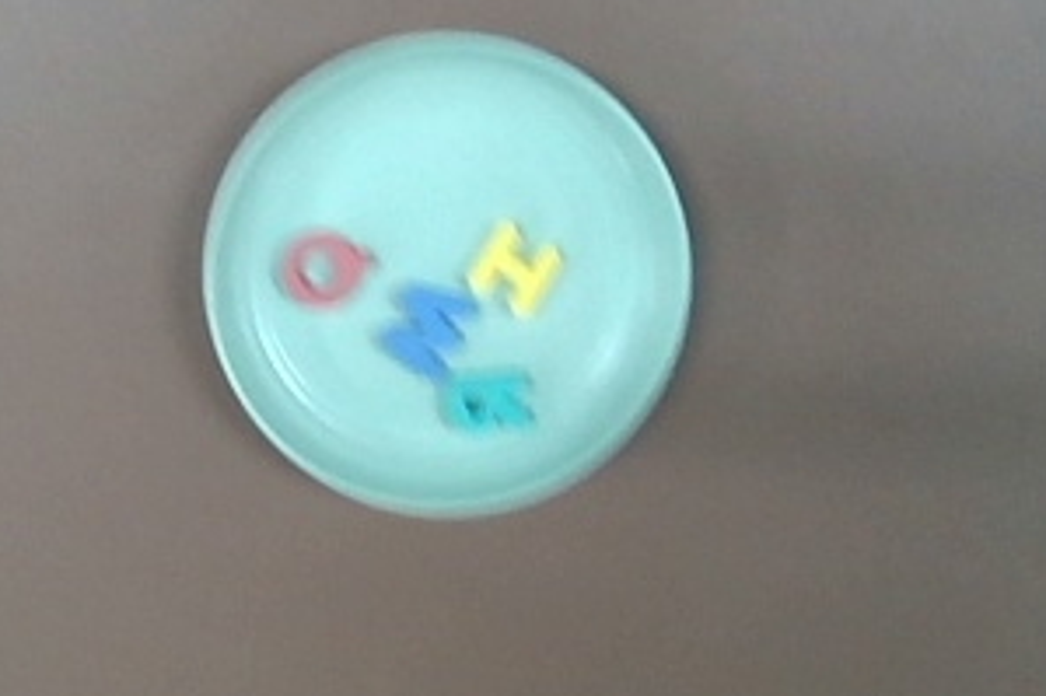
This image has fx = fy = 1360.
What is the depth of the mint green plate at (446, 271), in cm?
56.0
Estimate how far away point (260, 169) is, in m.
0.564
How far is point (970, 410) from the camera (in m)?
0.591
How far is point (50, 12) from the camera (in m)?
0.568
